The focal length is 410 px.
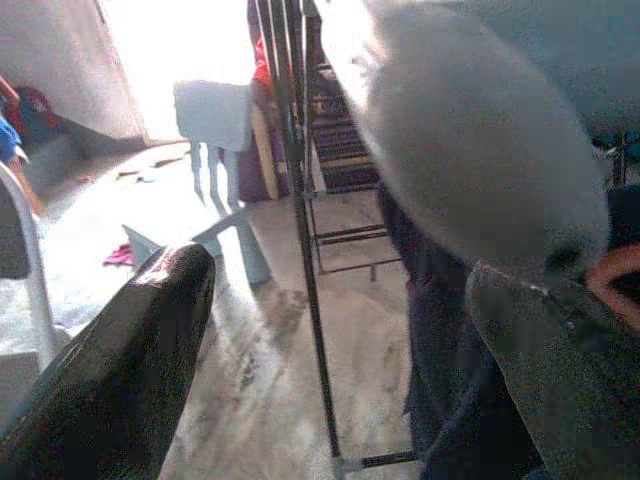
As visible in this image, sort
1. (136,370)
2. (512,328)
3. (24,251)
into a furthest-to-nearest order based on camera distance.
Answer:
(24,251), (512,328), (136,370)

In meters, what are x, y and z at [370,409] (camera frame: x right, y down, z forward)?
(0.106, 0.384, 0.922)

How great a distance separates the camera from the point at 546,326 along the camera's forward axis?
7.2 cm

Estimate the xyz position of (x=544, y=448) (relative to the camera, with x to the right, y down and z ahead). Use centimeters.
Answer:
(4.1, 3.9, 7.6)

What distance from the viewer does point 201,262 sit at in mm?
93

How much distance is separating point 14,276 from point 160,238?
0.577 metres

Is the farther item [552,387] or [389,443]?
[389,443]

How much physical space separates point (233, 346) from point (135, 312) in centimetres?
111.2

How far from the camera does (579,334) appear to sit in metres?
0.064

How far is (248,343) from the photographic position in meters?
1.124

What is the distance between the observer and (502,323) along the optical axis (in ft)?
0.282

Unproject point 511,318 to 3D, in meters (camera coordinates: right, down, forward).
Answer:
(0.038, 0.016, 0.082)

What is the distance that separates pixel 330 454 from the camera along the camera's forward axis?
85.7 cm

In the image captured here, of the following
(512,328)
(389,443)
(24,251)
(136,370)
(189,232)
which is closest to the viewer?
(136,370)

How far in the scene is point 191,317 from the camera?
0.082 metres

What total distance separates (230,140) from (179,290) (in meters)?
1.092

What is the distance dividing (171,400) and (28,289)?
58.7 centimetres

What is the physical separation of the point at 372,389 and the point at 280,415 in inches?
8.74

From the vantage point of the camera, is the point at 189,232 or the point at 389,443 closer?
the point at 389,443

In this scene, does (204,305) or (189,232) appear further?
(189,232)

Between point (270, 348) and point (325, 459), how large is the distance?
0.335m

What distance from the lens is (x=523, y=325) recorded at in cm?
7.9

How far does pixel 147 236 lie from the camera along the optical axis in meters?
1.113
